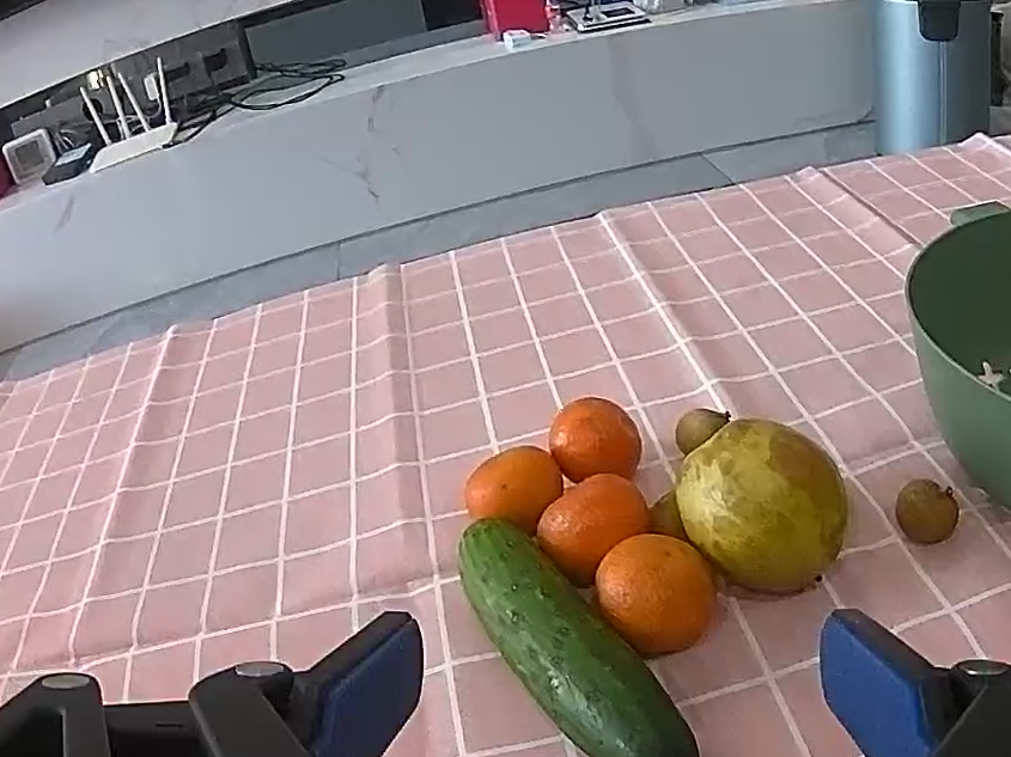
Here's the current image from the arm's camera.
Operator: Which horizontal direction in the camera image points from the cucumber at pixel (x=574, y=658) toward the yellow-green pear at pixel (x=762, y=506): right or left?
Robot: Right
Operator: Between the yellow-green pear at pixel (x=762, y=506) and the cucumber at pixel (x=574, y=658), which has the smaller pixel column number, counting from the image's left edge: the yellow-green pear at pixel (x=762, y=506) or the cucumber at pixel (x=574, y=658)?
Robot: The cucumber
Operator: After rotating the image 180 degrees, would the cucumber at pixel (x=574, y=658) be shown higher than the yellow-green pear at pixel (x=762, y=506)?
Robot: Yes
